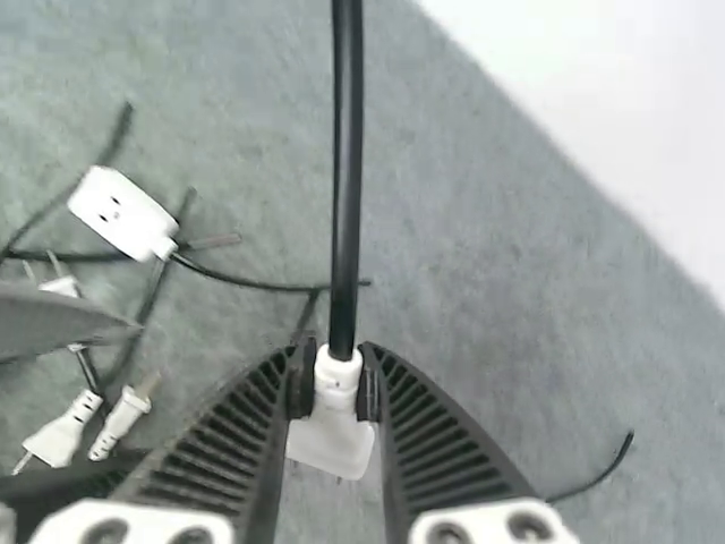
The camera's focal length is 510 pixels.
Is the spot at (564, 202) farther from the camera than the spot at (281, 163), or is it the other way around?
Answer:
The spot at (564, 202) is deeper.
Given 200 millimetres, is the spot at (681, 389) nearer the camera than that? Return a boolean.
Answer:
false
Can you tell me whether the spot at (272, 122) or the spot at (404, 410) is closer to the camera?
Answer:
The spot at (404, 410) is nearer the lens.
